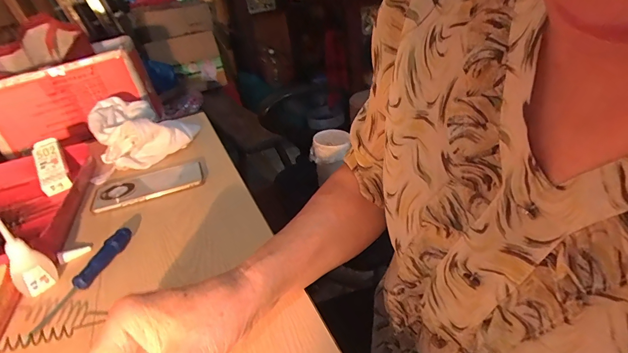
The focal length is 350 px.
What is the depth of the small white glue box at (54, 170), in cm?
60.0
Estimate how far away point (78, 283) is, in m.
0.37
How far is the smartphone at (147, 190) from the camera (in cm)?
56.3
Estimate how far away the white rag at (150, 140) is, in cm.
71.2
